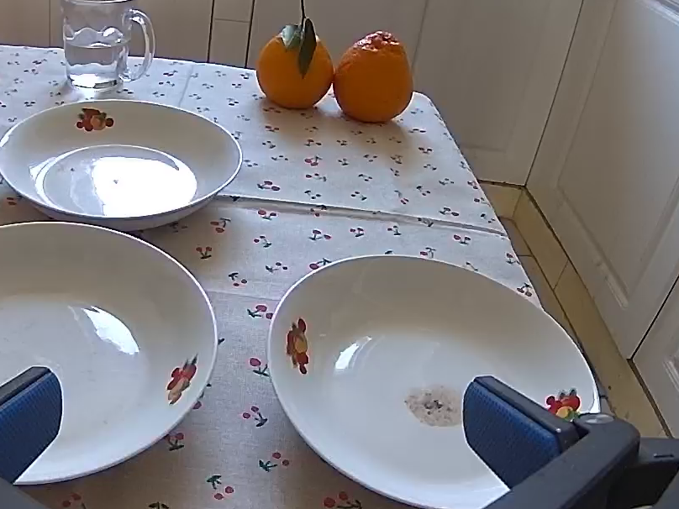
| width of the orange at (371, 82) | 7.8 cm |
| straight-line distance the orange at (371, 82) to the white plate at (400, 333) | 31.7 cm |
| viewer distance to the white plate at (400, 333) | 35.9 cm |
